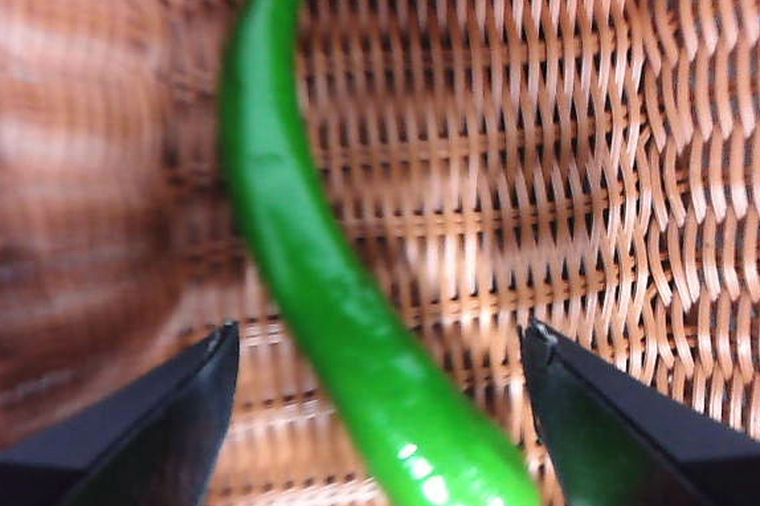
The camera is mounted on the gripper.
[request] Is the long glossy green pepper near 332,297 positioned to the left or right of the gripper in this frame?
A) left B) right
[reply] A)
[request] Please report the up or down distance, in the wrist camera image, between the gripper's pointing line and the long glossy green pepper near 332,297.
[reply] 8 millimeters up
